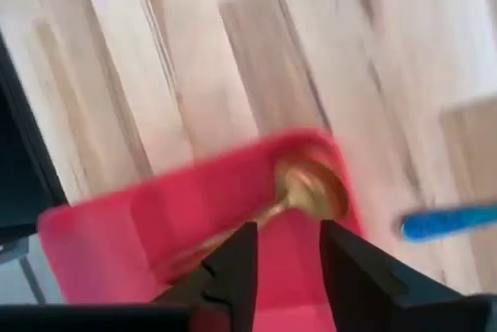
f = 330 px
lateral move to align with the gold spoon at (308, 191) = Right: 2cm
